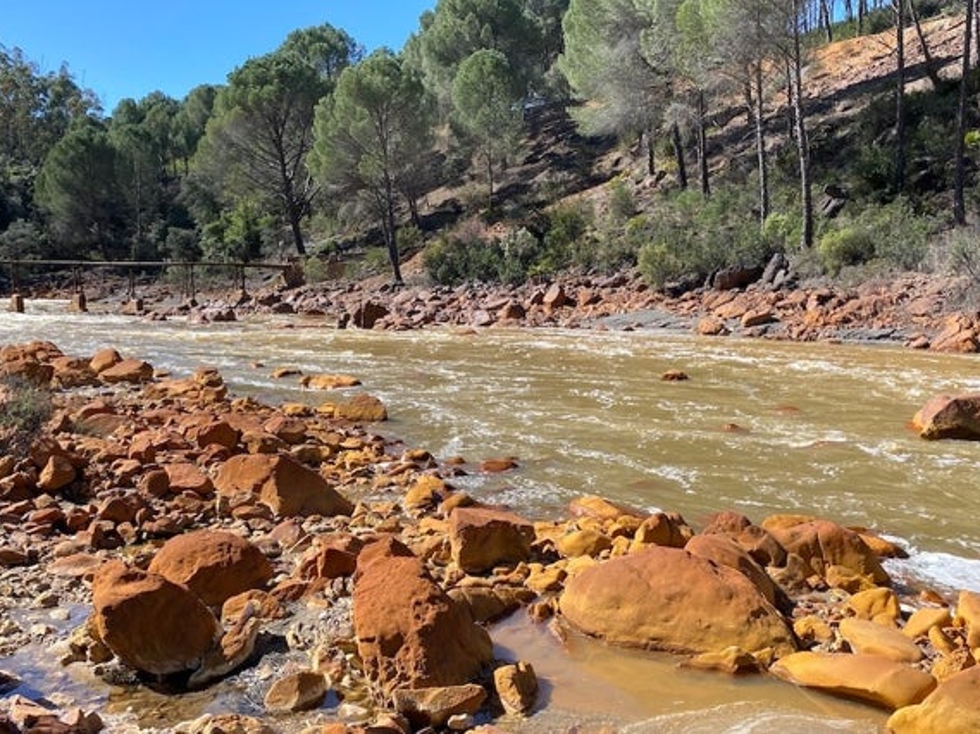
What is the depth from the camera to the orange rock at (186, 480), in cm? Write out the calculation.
Edge pixels: (168, 479), (212, 481)
Physical span parallel to the image plane ≈ 30.6 cm
Apparent span = √((212 - 168)² + (481 - 479)²) = 44 px
Focal length ≈ 880 px
Distance = focal length · physical span / apparent span = 880 · 30.6 / 44 = 612.0 cm
